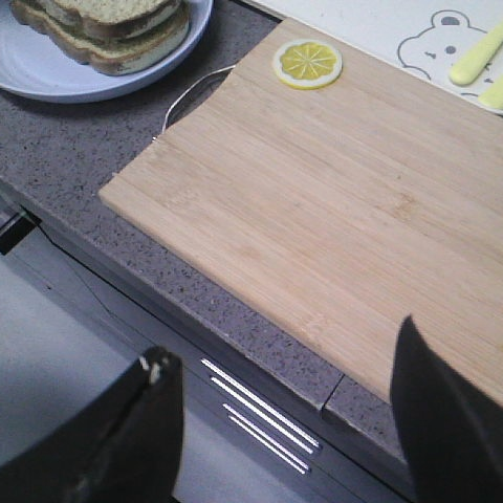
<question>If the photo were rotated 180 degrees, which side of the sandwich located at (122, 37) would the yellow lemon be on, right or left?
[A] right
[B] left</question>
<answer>[B] left</answer>
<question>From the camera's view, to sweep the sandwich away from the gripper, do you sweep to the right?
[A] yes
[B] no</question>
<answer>[B] no</answer>
